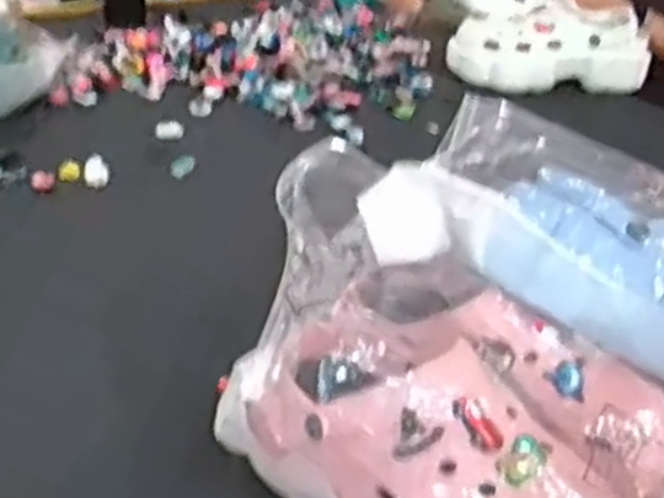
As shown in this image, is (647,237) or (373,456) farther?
(647,237)

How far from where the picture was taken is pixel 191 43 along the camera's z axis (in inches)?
47.06

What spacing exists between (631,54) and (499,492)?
856 mm

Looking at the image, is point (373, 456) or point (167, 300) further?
point (167, 300)

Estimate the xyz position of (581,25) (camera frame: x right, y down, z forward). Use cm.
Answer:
(33.5, -30.0, 116.3)

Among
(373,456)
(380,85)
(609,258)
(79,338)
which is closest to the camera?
(373,456)

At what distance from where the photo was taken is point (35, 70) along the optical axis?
1079mm

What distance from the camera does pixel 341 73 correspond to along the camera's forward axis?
1.184 m

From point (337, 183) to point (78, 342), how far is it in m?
0.380

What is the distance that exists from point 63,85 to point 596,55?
2.292 feet

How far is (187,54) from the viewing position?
1.185 meters

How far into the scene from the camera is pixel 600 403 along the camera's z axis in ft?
1.743

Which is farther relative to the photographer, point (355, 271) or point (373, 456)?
point (355, 271)

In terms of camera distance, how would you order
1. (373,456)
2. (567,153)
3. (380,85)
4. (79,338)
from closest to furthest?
(373,456) → (567,153) → (79,338) → (380,85)

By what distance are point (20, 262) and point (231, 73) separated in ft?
1.327

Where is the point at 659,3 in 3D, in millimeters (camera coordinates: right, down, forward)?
(507, -380, 1332)

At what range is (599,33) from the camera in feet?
3.804

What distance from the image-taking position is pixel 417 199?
563mm

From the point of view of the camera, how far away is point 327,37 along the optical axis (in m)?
1.281

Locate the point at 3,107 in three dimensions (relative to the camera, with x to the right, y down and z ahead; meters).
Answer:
(-0.380, -0.165, 1.041)

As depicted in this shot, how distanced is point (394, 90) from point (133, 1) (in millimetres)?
456

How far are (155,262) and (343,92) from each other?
38.0 centimetres

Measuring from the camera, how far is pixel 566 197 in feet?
1.853
